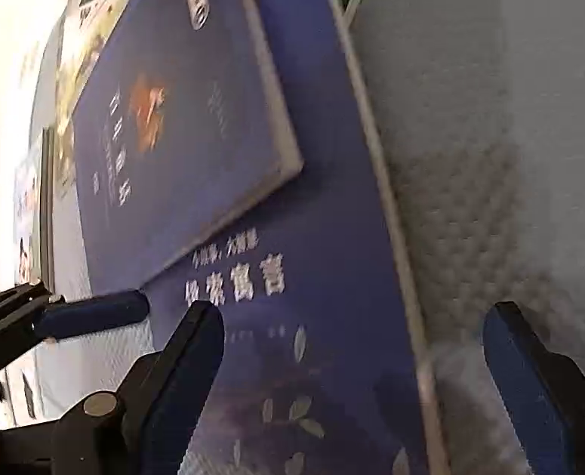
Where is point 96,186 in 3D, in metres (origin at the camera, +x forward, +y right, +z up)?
(0.296, -0.134, 0.032)

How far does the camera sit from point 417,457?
130 millimetres

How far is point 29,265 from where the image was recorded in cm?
49.8

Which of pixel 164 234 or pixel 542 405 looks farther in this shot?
pixel 164 234

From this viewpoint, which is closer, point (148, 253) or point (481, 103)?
point (481, 103)

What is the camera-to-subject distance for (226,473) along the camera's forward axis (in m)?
0.213

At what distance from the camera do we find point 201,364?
0.352 feet

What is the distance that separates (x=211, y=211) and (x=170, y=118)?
0.184ft

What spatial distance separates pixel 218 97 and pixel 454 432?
146mm

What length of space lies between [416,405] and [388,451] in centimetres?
2.2

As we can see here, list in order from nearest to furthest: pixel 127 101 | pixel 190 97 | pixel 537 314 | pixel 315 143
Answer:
pixel 537 314 → pixel 315 143 → pixel 190 97 → pixel 127 101

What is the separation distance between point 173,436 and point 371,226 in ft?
0.268

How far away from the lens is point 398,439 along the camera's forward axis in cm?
13.5

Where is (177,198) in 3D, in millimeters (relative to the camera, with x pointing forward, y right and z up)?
(205, -52, 17)

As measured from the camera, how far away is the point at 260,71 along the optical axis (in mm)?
156

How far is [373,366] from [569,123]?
0.299 feet

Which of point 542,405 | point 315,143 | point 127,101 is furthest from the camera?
point 127,101

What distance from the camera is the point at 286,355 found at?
16.8 centimetres

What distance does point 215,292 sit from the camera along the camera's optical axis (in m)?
0.199

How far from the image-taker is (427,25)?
0.418 ft

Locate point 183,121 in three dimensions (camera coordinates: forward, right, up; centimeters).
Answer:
(19.7, -4.9, 5.0)

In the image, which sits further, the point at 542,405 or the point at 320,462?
the point at 320,462

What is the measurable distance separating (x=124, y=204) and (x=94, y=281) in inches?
3.49
